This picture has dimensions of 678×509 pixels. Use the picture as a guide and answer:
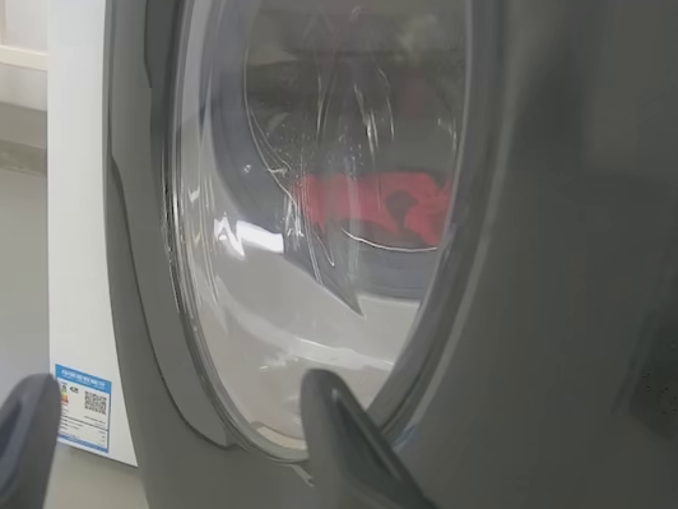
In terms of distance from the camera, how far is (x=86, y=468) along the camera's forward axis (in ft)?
2.185

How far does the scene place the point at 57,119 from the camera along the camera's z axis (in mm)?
500

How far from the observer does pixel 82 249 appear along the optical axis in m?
0.547

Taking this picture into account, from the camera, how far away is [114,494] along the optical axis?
0.646 meters
